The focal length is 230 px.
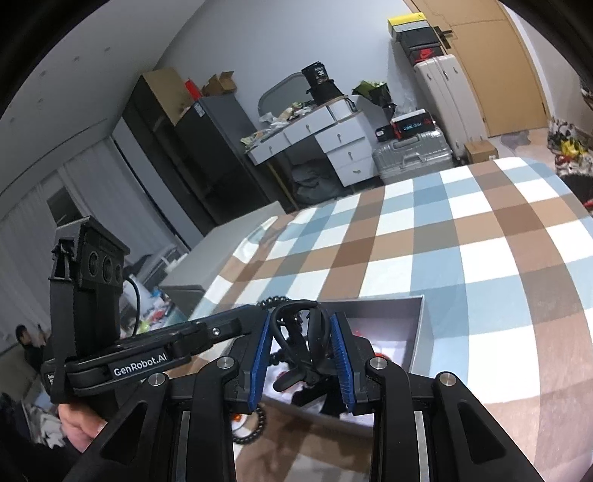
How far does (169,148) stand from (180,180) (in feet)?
1.35

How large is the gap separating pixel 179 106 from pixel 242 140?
37.40 inches

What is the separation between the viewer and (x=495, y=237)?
20.5cm

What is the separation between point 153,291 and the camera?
1130 mm

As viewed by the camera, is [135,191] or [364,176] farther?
[135,191]

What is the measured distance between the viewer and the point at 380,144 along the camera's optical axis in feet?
4.26

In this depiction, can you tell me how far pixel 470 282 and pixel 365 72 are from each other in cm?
196.7

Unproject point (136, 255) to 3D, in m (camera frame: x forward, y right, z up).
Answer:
(2.730, -2.244, -0.164)

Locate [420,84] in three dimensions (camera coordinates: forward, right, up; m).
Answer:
(1.205, 0.856, 1.123)

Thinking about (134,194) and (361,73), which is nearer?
(361,73)

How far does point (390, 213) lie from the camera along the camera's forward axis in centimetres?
38.6

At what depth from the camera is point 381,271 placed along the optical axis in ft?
0.93

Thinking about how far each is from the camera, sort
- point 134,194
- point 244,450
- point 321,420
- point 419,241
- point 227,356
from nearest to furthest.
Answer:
point 227,356, point 321,420, point 244,450, point 419,241, point 134,194

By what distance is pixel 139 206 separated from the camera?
284.4 centimetres

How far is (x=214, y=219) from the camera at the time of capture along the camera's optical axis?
8.693 ft

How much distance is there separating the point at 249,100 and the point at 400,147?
1.61 metres

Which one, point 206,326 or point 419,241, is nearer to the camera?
point 206,326

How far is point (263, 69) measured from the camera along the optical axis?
175.4 centimetres

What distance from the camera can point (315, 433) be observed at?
0.15 metres

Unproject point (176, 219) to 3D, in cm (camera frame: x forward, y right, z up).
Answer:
(288.9, -163.1, 31.8)

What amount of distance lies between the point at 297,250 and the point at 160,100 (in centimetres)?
255.1

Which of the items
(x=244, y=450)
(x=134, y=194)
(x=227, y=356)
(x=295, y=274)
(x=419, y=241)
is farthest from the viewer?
(x=134, y=194)

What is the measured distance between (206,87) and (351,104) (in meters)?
1.48
